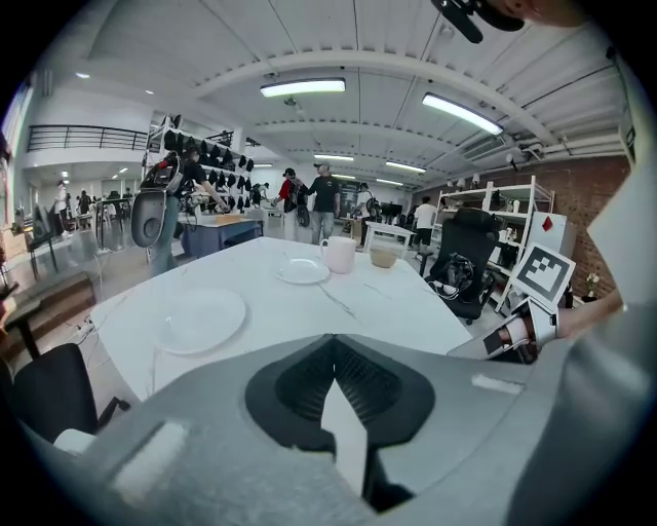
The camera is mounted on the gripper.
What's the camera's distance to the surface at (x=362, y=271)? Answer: Roughly 47.5 centimetres
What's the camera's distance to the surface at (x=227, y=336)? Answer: Roughly 17.0 centimetres
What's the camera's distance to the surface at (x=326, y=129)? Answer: Roughly 296.2 centimetres
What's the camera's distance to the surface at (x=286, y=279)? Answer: Roughly 34.8 centimetres
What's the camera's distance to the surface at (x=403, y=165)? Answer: Roughly 389.3 centimetres
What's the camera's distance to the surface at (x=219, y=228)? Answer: Roughly 132.0 centimetres
